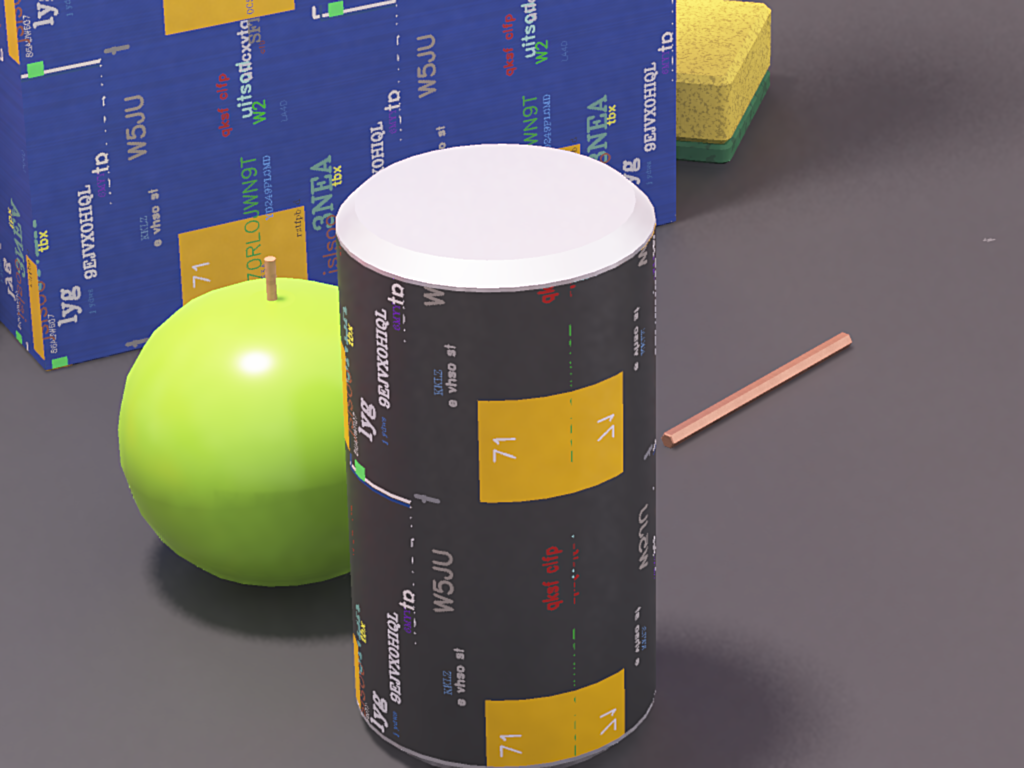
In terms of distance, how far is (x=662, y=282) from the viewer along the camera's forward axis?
101.3 cm

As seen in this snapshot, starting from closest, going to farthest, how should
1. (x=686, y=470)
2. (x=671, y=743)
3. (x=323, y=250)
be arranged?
(x=671, y=743) → (x=686, y=470) → (x=323, y=250)

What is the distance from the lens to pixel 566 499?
76.6cm

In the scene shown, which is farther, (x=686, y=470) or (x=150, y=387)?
(x=686, y=470)

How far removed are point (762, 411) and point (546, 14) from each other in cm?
13.0

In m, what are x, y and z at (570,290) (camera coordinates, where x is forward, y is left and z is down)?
(0.744, -0.012, -0.019)

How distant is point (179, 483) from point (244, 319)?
0.132 ft

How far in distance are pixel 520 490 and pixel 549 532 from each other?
0.012m

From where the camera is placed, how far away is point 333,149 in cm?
98.4

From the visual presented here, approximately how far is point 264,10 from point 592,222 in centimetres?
22.5

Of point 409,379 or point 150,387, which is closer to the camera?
point 409,379

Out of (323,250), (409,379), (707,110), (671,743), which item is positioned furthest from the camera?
(707,110)

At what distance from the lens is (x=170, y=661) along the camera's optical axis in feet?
2.763

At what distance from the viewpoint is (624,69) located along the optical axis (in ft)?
3.337

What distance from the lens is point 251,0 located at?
3.133ft

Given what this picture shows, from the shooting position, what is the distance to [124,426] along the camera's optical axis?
0.854 metres

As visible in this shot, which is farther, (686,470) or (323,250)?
(323,250)

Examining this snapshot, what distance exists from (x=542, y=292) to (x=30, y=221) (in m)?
0.248

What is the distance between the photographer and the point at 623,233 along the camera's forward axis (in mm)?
755

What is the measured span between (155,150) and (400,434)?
8.65 inches

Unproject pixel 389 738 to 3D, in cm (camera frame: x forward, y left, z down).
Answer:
(80.2, 2.6, 7.6)

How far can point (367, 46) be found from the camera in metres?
0.976

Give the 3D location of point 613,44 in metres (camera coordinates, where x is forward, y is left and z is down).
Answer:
(1.012, -0.028, -0.092)
